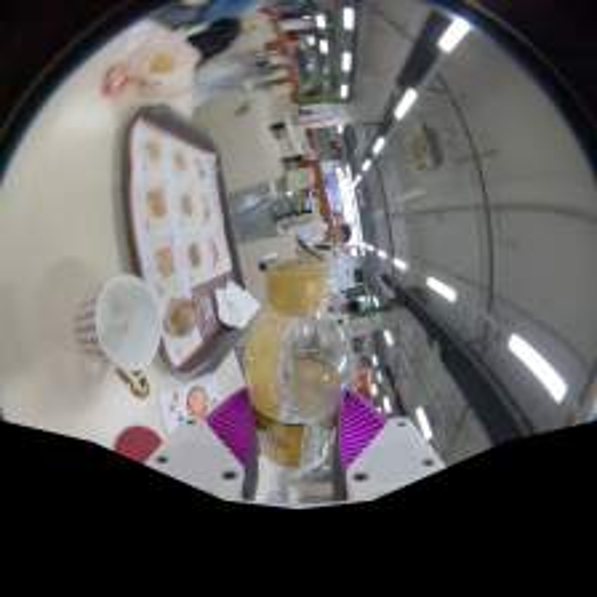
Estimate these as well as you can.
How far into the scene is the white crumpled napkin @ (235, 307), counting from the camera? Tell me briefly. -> The white crumpled napkin @ (235, 307) appears at a camera distance of 43.5 centimetres.
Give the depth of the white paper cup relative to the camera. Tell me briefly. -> From the viewpoint of this photo, the white paper cup is 14.6 centimetres away.
